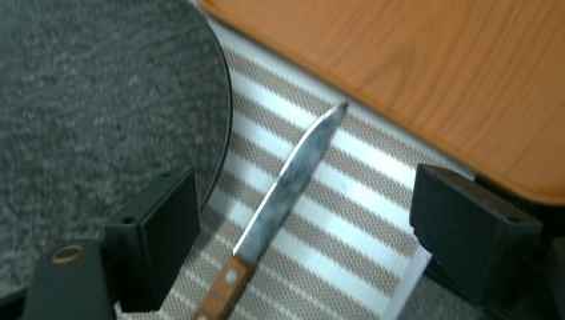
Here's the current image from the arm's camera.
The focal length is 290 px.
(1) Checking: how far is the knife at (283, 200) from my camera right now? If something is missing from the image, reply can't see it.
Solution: 17 cm
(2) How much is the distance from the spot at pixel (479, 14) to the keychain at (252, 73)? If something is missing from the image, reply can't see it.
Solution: can't see it
